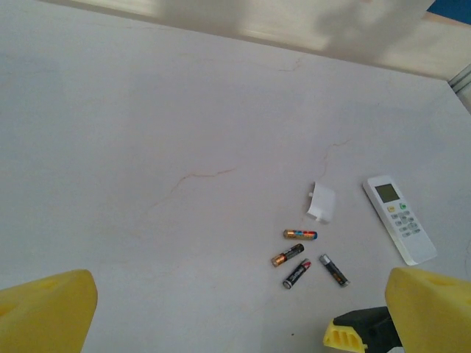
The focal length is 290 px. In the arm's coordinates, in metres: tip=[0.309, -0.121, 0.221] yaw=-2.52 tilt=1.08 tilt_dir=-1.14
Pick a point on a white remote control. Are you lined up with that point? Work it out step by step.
White remote control: at (414, 245)
Where the gripper would land, going straight down: (162, 339)
Gap right in the picture ≈ 0.315 m
Gap up in the picture ≈ 0.115 m
Picture right, in the arm's axes = (cos(yaw), sin(yaw)) = (cos(-2.52), sin(-2.52)) = (-0.813, -0.582)
Picture up, in the arm's axes = (-sin(yaw), cos(yaw)) = (0.582, -0.813)
Move = gap right × picture right + gap up × picture up = 0.315 × (-0.813, -0.582) + 0.115 × (0.582, -0.813) = (-0.189, -0.277) m
Target = tip + move = (0.309, -0.121) + (-0.189, -0.277) = (0.120, -0.398) m
Length of the move = √((-0.189)² + (-0.277)²) = 0.335 m
Lined up (within 0.02 m)? 0.335 ≥ 0.02, so no
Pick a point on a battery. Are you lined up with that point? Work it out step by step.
Battery: at (329, 265)
Where the gripper would land, going straight down: (162, 339)
Gap right in the picture ≈ 0.183 m
Gap up in the picture ≈ 0.082 m
Picture right, in the arm's axes = (cos(yaw), sin(yaw)) = (cos(-2.52), sin(-2.52)) = (-0.813, -0.582)
Picture up, in the arm's axes = (-sin(yaw), cos(yaw)) = (0.582, -0.813)
Move = gap right × picture right + gap up × picture up = 0.183 × (-0.813, -0.582) + 0.082 × (0.582, -0.813) = (-0.101, -0.173) m
Target = tip + move = (0.309, -0.121) + (-0.101, -0.173) = (0.208, -0.294) m
Length of the move = √((-0.101)² + (-0.173)²) = 0.200 m
Lined up (within 0.02 m)? 0.200 ≥ 0.02, so no
